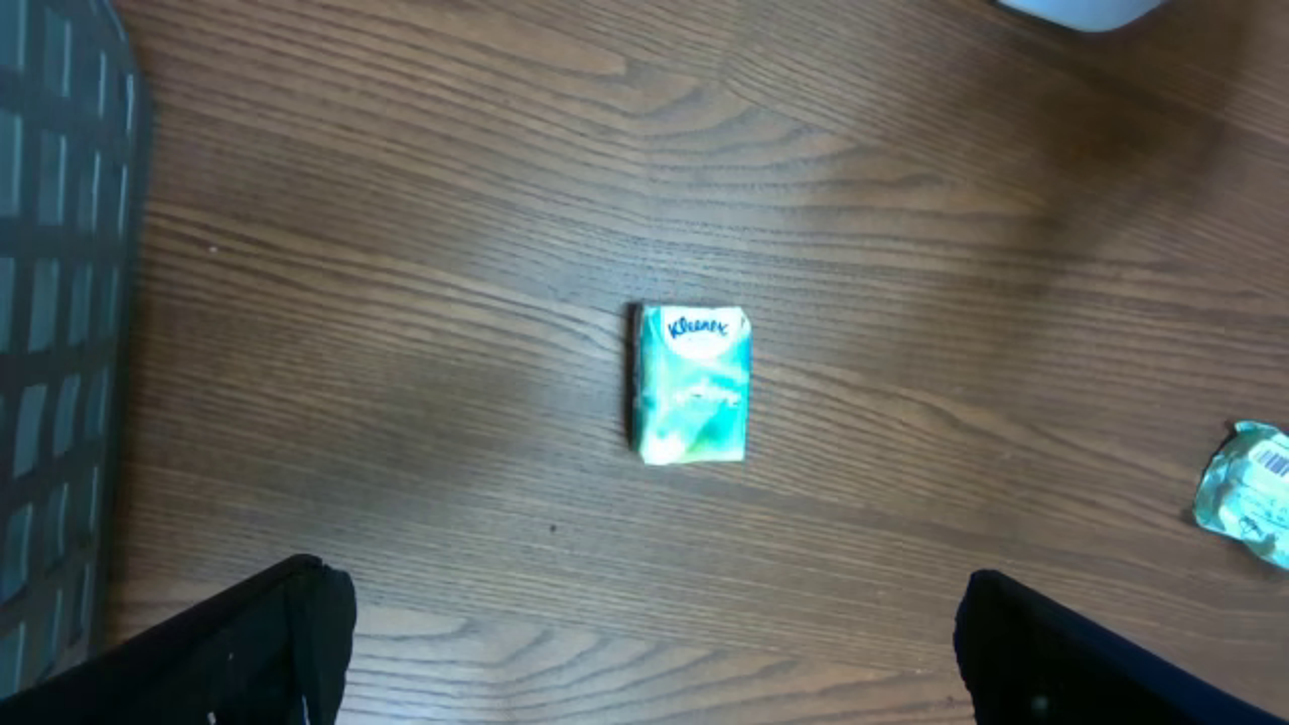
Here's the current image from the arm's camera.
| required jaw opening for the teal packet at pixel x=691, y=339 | 5.5 cm |
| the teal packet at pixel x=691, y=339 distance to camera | 30.7 cm |
